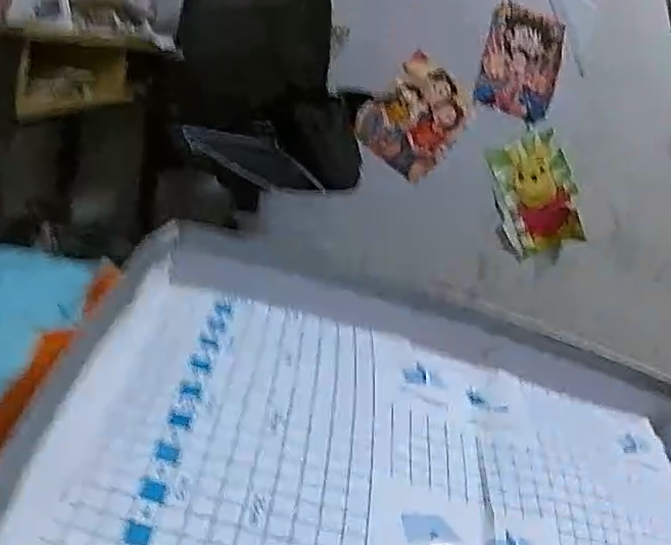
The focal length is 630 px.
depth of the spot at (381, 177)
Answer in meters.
2.040 m
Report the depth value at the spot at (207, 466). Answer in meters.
0.229 m
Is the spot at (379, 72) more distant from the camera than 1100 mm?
yep
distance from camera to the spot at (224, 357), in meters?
0.290 m
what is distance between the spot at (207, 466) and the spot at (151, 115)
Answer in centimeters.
150.8 cm
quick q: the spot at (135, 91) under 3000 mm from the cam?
yep
